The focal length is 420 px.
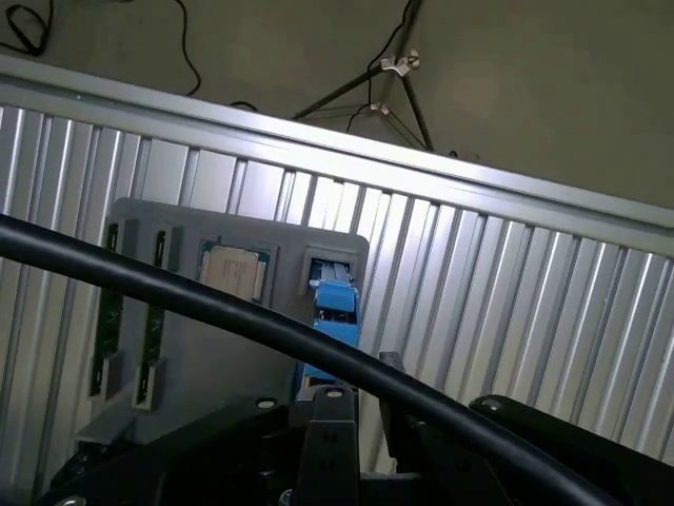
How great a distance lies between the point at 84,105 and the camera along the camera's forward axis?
32.7 centimetres

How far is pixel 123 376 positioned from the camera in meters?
0.338

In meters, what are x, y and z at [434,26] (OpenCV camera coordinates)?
(0.276, -0.652, 1.162)

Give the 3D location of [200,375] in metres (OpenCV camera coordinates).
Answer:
(-0.113, 0.098, 0.342)

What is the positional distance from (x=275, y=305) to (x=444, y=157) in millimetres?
181

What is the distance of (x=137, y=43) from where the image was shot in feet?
3.733

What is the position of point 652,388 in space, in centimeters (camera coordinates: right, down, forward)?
(27.0, 11.2, 35.0)

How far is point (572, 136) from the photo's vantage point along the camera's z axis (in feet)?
3.869

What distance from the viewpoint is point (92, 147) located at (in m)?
0.330

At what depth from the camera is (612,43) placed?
1172 mm

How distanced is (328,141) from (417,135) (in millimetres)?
852

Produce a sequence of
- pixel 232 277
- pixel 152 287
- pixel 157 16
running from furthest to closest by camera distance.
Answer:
pixel 157 16
pixel 232 277
pixel 152 287

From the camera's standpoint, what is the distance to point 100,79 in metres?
0.325

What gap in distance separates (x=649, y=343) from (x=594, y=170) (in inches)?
39.95

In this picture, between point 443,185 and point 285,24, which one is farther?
point 285,24

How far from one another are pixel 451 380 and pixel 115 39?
127.5 centimetres

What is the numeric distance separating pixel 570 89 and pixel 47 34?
147.2cm

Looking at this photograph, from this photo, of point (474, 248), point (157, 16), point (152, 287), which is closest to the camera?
point (152, 287)

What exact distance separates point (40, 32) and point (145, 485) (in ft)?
4.824

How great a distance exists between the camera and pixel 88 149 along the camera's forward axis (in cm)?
32.8

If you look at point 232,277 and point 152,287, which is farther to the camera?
point 232,277

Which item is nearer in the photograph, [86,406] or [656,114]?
[86,406]

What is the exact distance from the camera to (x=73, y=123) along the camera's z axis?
328 millimetres
